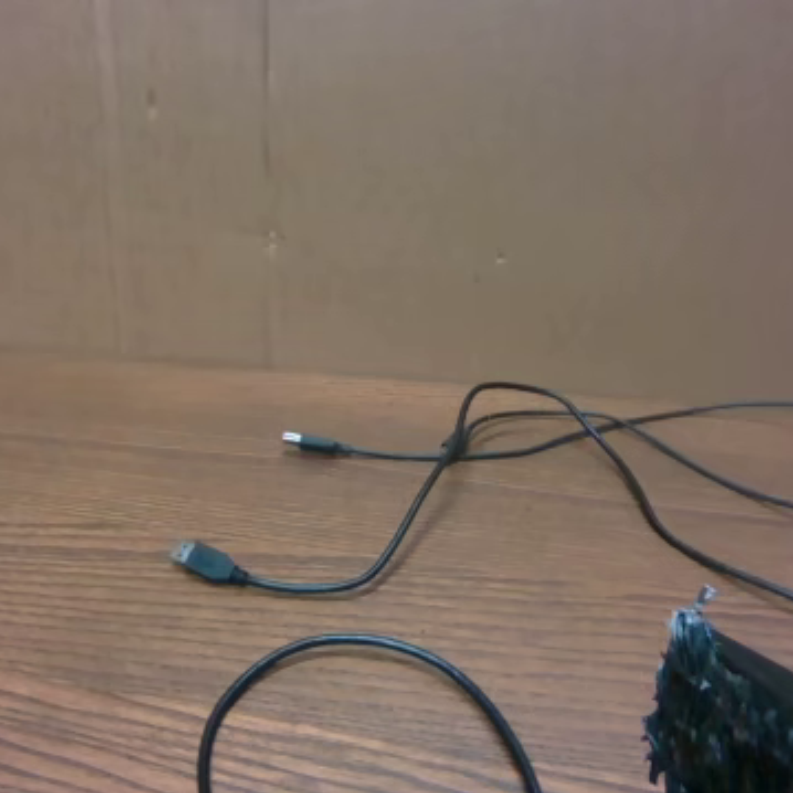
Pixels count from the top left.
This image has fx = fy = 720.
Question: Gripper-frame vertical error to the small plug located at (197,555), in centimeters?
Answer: down: 17.4 centimeters

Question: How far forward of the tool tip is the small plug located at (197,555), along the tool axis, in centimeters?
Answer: 25.1 centimeters

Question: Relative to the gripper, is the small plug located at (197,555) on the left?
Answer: yes

